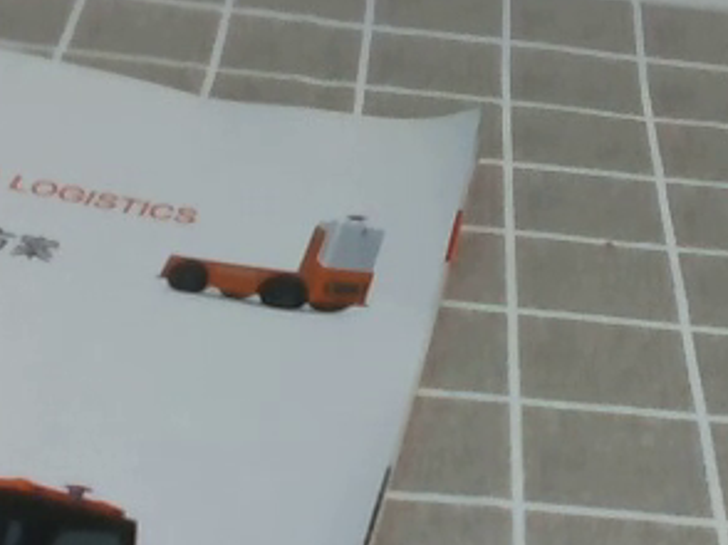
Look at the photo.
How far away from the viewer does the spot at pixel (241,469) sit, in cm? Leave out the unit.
35.3
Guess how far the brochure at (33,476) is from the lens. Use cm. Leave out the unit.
34.4
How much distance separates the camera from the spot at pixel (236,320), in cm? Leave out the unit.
40.0
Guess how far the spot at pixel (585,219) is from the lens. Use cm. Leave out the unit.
45.9
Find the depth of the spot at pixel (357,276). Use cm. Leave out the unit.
42.3
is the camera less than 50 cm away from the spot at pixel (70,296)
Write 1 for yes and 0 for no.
1
